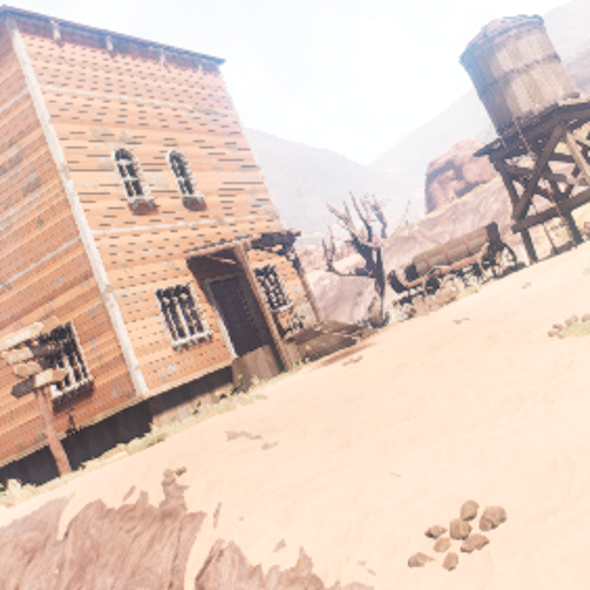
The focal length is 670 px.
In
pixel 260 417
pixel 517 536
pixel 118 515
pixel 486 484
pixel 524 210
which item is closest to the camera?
pixel 517 536

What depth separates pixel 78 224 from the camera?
56.0 feet

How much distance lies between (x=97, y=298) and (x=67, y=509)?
304 inches

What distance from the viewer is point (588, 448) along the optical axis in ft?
20.5

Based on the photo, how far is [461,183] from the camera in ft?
160

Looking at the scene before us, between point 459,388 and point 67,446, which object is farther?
point 67,446

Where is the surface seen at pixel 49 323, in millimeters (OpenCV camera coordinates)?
(-5033, 415, 15682)

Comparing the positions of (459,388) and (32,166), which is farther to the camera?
(32,166)

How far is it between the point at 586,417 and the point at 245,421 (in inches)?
198

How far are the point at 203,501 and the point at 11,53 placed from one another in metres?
13.9

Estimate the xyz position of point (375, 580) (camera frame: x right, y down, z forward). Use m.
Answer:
(0.70, 2.20, 5.74)

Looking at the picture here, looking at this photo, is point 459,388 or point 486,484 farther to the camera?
point 459,388

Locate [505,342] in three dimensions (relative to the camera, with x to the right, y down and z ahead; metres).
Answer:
(3.50, 0.74, 10.88)

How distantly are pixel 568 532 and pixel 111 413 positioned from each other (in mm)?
13450

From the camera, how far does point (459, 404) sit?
859 cm

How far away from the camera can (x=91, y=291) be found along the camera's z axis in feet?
56.3

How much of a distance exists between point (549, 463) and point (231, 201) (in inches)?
658

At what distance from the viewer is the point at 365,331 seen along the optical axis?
1851 centimetres

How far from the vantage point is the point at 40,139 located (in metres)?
17.4

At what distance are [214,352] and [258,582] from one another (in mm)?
12431

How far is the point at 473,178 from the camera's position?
48.1 metres

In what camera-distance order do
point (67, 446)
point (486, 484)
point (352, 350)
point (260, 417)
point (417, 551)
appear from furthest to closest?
point (67, 446)
point (352, 350)
point (260, 417)
point (486, 484)
point (417, 551)

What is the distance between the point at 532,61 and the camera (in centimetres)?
1634
